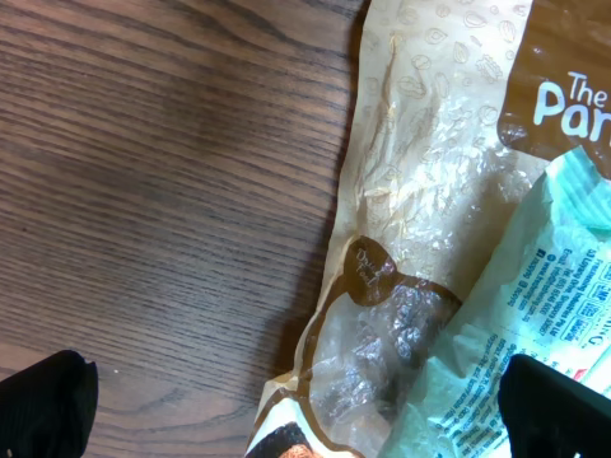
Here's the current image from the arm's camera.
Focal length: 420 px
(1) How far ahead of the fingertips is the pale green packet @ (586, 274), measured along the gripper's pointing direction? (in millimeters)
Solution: 6 millimeters
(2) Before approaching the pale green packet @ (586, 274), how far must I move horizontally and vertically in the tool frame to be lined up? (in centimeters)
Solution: Right by 6.7 centimeters, then up by 2.4 centimeters
